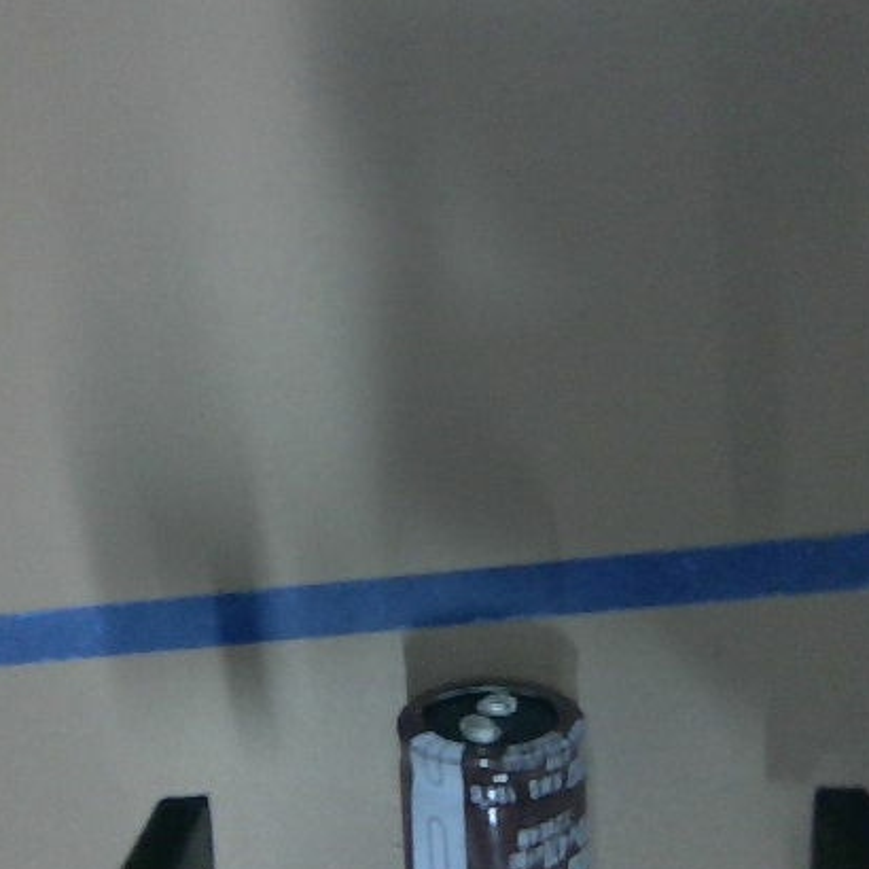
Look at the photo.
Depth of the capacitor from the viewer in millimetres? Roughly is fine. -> Approx. 145 millimetres
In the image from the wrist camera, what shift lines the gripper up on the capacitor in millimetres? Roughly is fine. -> 2 millimetres to the left, 15 millimetres up
